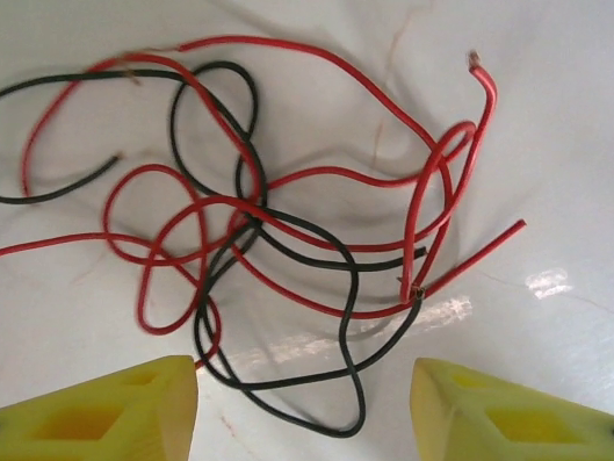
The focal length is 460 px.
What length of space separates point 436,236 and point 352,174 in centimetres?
4.4

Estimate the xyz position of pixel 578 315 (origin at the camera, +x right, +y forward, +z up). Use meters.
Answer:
(0.115, 0.195, -0.036)

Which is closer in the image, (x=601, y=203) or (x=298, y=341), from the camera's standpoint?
(x=601, y=203)

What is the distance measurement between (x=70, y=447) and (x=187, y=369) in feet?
0.10

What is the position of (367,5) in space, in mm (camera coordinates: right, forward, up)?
(24, 176, 89)

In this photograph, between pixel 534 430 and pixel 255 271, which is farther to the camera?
pixel 255 271

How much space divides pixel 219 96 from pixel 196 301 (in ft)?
0.32

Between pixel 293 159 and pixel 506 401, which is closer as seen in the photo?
pixel 506 401

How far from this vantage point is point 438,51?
177 millimetres

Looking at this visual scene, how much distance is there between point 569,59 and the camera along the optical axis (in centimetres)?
17.0

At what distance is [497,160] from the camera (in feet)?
0.60

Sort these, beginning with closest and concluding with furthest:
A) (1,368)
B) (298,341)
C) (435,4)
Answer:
(435,4), (298,341), (1,368)

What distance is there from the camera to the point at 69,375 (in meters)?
0.25

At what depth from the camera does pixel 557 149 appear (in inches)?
7.04

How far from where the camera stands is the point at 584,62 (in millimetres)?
169

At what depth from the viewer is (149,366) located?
85mm

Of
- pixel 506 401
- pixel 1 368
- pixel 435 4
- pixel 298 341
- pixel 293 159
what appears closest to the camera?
pixel 506 401

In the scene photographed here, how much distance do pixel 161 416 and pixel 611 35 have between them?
0.19 metres

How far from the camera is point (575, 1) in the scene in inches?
6.48

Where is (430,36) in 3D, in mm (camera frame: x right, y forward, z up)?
(48, 176, 76)

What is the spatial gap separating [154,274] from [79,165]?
2.52 inches

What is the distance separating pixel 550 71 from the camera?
17.2 centimetres
